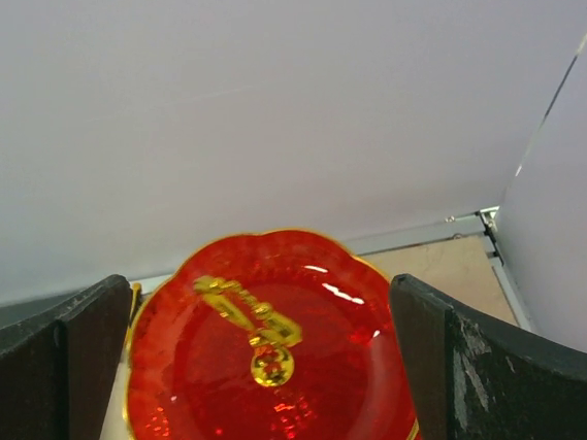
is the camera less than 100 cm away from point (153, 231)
Yes.
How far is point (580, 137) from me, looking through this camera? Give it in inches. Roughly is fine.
About 15 in.
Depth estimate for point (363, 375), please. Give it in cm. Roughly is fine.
About 23 cm.
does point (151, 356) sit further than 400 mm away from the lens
No.
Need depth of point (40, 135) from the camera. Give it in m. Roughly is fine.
About 0.37 m.
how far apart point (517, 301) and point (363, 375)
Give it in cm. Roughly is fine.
About 34 cm.
